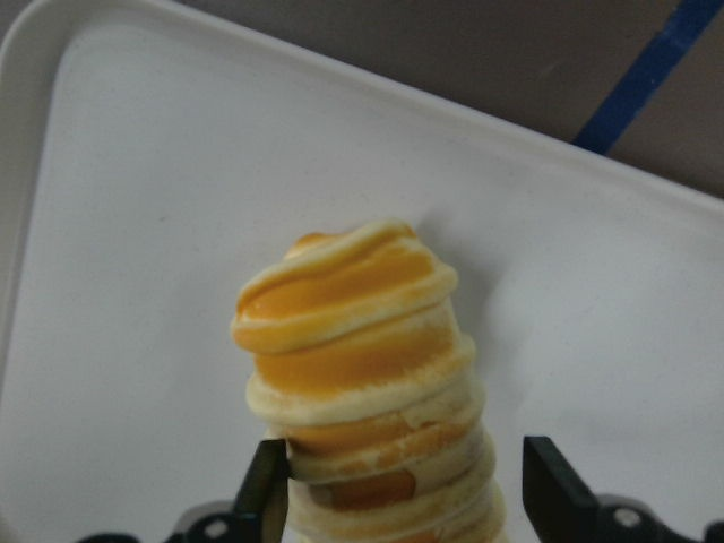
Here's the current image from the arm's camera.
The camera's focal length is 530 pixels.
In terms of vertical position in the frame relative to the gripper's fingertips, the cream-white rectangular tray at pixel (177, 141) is further up.
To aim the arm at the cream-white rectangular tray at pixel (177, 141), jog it 6.9 cm to the left and 9.7 cm up.
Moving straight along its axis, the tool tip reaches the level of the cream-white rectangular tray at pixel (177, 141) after 1.2 cm.
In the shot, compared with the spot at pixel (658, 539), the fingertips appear higher.
